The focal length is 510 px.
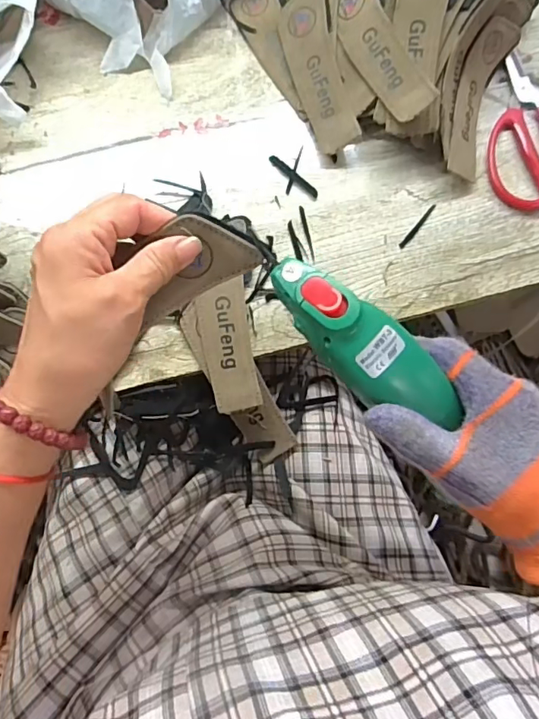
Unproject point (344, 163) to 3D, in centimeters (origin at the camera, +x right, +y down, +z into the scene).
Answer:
(6.7, -17.8, 46.3)

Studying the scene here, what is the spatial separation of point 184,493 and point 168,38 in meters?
0.40

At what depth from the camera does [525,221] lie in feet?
1.52

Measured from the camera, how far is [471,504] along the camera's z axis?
0.909 ft

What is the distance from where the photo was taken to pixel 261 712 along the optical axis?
0.22 m

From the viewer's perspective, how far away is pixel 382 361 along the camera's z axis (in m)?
0.27

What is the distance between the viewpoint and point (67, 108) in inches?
17.74

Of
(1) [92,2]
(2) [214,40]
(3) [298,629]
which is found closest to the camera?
(3) [298,629]

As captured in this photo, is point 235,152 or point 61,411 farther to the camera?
point 235,152

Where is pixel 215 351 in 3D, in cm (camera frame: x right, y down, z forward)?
(-4.4, -0.7, 40.9)

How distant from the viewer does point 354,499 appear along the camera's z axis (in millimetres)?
442

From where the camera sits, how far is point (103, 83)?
0.46 metres

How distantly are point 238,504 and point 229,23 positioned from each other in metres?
0.44

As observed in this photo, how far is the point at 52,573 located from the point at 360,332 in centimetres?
30.9

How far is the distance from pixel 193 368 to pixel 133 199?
0.18m

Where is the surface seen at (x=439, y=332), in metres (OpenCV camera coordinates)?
(0.275, -0.047, 0.860)

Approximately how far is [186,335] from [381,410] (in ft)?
0.65

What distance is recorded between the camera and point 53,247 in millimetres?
227

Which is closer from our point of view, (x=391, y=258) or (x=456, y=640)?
(x=456, y=640)

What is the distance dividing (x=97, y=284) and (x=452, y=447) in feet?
0.63

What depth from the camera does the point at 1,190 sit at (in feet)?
1.40

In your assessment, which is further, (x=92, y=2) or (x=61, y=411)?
(x=92, y=2)

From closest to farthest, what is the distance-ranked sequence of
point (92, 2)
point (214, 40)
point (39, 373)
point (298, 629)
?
1. point (39, 373)
2. point (298, 629)
3. point (92, 2)
4. point (214, 40)
